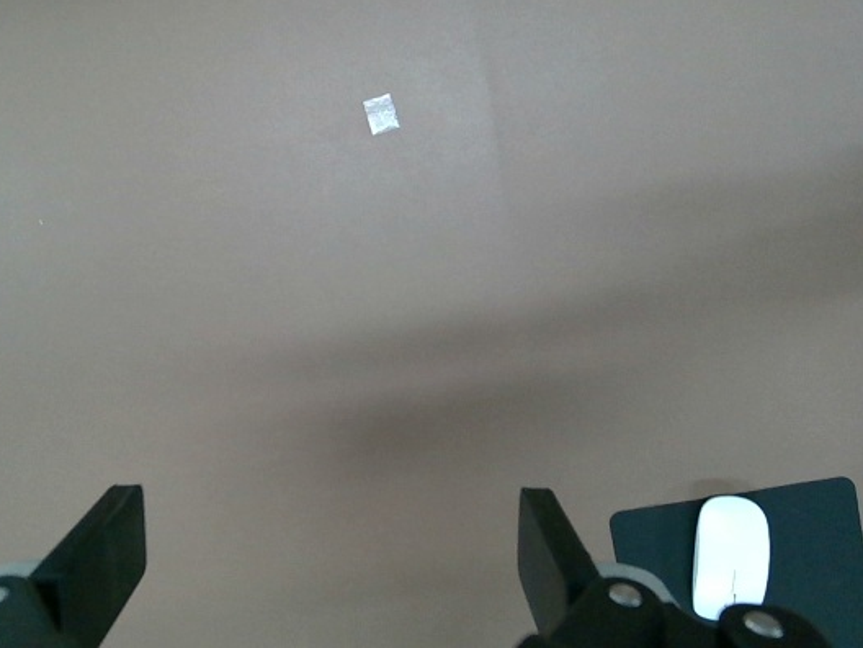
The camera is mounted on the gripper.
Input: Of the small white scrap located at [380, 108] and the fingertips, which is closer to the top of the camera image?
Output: the small white scrap located at [380, 108]
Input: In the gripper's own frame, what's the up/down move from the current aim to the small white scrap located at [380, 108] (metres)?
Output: 0.159 m up
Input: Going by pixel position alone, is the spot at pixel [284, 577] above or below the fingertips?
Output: below
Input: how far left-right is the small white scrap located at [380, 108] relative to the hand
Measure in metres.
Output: 0.016 m to the right
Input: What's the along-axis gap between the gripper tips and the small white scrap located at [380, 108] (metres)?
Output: ~0.387 m
